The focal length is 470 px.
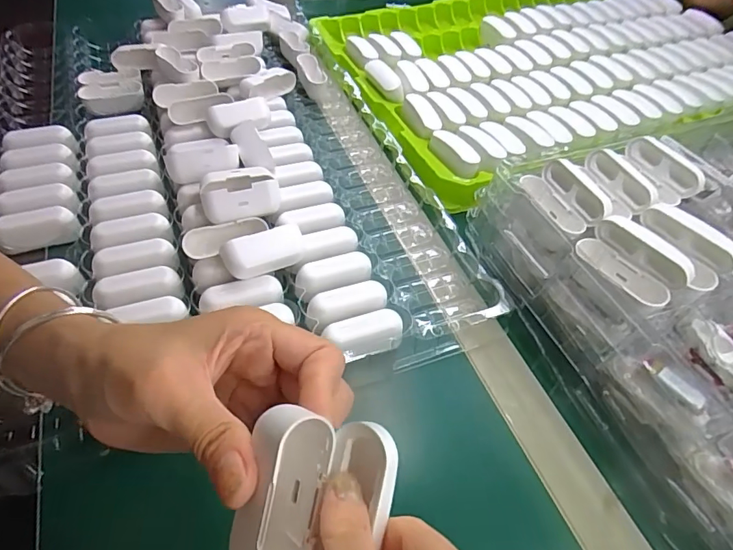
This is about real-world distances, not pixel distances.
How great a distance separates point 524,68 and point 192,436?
0.598 meters

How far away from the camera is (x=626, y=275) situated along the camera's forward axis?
1.127ft

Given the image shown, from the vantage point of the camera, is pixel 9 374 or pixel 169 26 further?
pixel 169 26

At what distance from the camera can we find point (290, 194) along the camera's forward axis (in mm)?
426

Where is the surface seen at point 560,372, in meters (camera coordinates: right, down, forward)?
(0.148, 0.075, 0.380)

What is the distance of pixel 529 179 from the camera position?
385 mm

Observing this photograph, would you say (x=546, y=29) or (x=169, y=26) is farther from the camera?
(x=546, y=29)

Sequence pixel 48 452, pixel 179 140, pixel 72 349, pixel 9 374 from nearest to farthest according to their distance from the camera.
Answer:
pixel 72 349 < pixel 9 374 < pixel 48 452 < pixel 179 140

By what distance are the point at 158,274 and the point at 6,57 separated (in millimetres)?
401

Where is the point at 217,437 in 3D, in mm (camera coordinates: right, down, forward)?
(-56, 60, 171)

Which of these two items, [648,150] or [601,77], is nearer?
[648,150]

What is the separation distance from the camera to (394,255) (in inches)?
16.68

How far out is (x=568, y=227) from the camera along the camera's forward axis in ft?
1.188

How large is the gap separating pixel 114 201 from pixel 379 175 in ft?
0.832

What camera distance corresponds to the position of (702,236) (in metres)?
0.338

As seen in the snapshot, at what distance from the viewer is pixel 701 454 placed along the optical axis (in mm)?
301

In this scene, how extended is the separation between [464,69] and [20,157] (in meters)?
0.496

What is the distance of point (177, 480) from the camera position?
29.8cm

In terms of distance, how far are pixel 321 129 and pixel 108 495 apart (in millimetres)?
406

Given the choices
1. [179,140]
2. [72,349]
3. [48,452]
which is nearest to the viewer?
[72,349]

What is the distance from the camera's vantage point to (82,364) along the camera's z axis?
0.655 feet

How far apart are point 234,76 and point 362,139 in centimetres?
15.8

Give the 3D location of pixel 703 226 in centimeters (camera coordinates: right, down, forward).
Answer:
(22.6, -3.3, 33.9)
